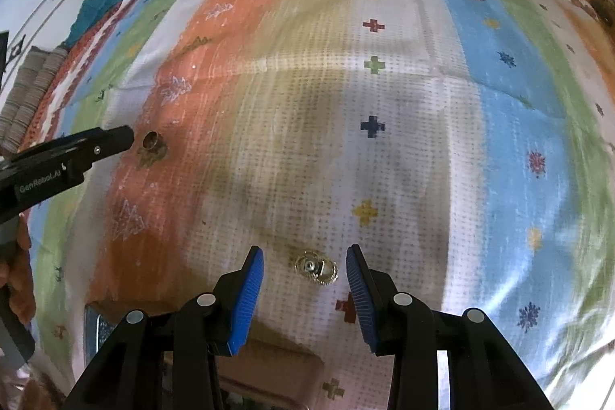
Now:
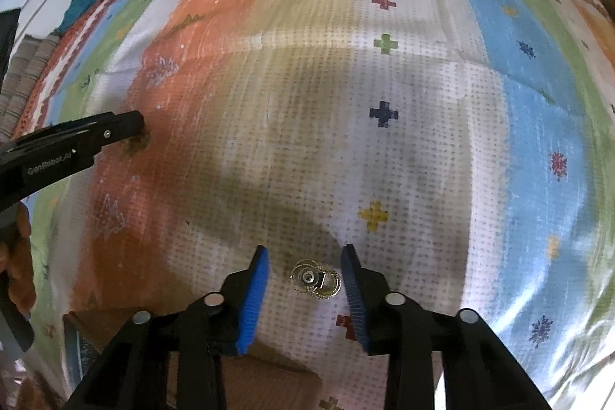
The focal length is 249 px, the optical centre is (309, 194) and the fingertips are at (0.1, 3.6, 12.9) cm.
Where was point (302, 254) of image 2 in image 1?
[305, 246]
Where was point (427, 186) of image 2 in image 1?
[411, 186]
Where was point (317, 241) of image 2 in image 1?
[317, 235]
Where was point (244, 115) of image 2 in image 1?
[253, 130]
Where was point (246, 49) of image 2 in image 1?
[252, 71]
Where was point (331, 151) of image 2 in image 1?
[329, 159]
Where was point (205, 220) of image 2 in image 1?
[219, 220]
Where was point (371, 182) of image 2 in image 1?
[362, 184]
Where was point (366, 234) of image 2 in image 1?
[359, 228]
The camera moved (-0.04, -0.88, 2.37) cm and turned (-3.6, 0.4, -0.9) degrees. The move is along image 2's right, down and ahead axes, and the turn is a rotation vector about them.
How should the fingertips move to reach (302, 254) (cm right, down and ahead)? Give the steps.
In image 1: (305, 246)
Lens distortion: small
Corrected for the turn = (305, 246) rotated by (3.6, -0.4, 0.9) degrees = (303, 230)
Shift in y = 230 - 254 = -24 px
Pixels from centre = 230 - 194 = 36 px
Depth = (focal length × move down - pixels from centre × move ahead) / shift = (249 × (-0.88) - 36 × 2.37) / (-24) = (-219.12 - 85.32) / (-24) = -304.44 / (-24) = 12.7 cm
Right of the camera = (x - centre x) × depth / focal length = (302 - 309) × 12.7 / 249 = -0.4 cm
Down from the camera = (y - centre y) × depth / focal length = (254 - 194) × 12.7 / 249 = 3.1 cm
From the fingertips = (right, down, depth) - fingertips = (-0.4, 3.1, 12.7) - (0.1, 3.6, 12.9) = (-0.5, -0.5, -0.2) cm
Between the fingers? yes
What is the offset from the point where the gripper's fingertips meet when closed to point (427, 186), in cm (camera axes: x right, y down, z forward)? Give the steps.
In image 1: (411, 186)
Lens distortion: too large to triangulate
Depth ≈ 12.0 cm
Right of the camera ≈ 6.2 cm
Down from the camera ≈ -0.4 cm
From the fingertips = (right, down, depth) - fingertips = (6.2, -0.4, 12.0) - (0.1, 3.6, 12.9) = (6.1, -4.0, -0.9) cm
Between the fingers? no
